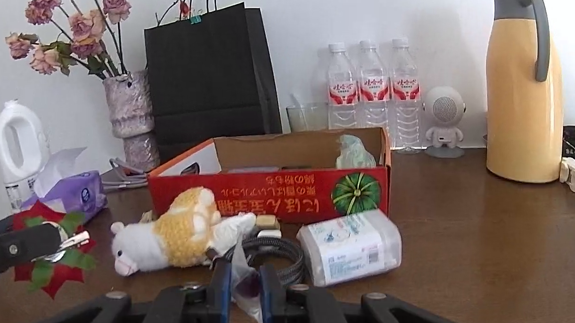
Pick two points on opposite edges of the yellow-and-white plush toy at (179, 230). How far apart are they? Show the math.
Physical span ≈ 6.6 cm
Opposite edges: (169, 208), (195, 265)
Span in the image = √((195 - 169)² + (265 - 208)²) = 63 px
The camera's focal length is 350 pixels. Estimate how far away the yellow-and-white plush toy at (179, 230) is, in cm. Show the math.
Distance from the camera = focal length · physical span / span in the image = 350 · 6.6 / 63 = 36.7 cm
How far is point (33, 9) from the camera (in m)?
0.629
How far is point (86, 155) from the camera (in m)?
1.006
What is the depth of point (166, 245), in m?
0.348
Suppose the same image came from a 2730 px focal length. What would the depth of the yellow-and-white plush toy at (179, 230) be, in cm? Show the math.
Distance from the camera = focal length · physical span / span in the image = 2730 · 6.6 / 63 = 286.0 cm
